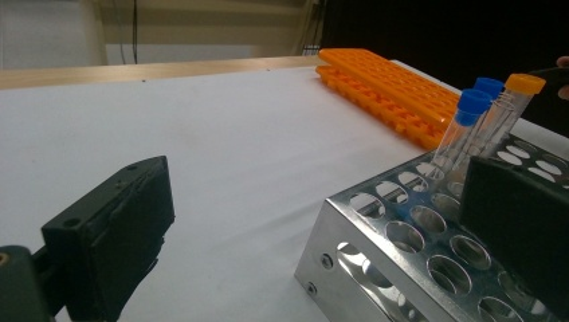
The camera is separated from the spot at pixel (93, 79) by 37.9 cm.
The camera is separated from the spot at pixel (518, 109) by 24.0 cm.
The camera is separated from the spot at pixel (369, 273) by 14.7 cm.
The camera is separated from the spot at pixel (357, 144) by 35.5 cm.
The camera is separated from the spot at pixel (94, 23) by 129.4 cm.
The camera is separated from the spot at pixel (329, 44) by 156.4 cm.
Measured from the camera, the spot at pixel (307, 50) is 193.1 cm away.
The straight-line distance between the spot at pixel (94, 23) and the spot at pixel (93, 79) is 120.7 cm.
